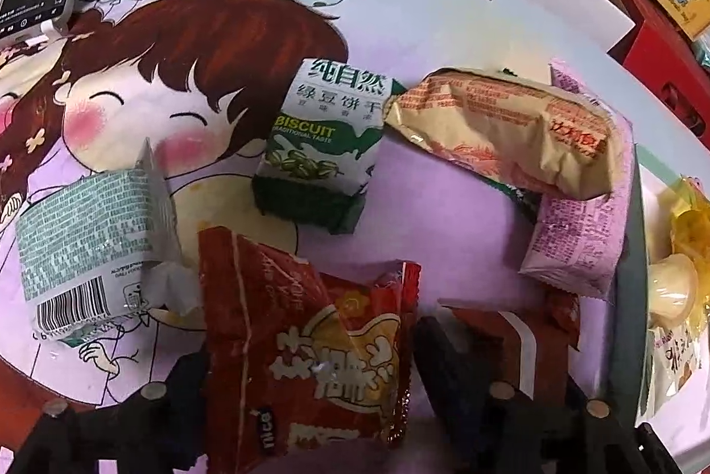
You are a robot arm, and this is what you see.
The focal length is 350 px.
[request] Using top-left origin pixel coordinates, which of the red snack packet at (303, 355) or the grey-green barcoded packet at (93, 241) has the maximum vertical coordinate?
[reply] the red snack packet
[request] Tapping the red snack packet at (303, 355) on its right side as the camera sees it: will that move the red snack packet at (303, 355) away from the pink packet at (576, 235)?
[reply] yes
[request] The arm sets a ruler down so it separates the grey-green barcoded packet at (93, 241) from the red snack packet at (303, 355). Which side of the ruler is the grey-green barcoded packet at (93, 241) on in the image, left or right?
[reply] left
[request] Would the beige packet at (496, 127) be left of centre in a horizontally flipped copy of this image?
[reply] yes
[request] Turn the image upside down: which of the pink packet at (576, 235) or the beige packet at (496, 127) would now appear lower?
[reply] the beige packet
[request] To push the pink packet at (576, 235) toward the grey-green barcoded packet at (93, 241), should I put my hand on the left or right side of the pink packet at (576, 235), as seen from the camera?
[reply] right
